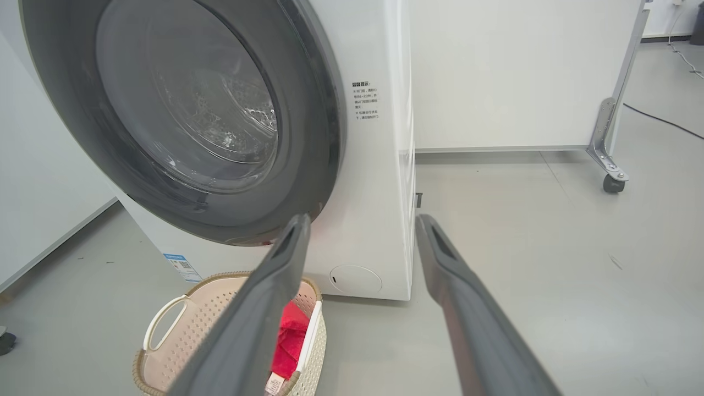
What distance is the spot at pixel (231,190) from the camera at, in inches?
About 18.0in from the camera.
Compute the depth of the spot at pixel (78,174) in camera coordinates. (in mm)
That's 986mm.
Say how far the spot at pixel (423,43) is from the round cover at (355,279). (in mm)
Estimated: 682mm.
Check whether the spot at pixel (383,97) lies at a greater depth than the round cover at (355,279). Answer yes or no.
no
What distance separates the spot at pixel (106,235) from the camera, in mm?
Maybe 1038mm.
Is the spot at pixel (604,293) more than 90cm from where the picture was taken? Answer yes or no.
no
